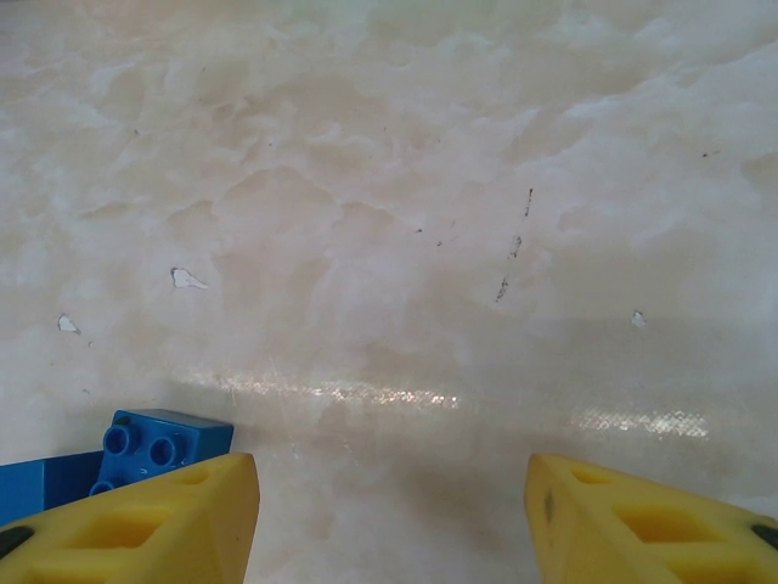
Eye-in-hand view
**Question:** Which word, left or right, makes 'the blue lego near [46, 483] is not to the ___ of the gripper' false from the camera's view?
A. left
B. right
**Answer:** A

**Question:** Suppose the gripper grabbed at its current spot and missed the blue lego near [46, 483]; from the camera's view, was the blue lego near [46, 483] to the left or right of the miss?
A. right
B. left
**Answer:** B

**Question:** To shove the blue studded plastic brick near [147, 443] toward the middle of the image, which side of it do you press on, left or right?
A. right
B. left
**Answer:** B

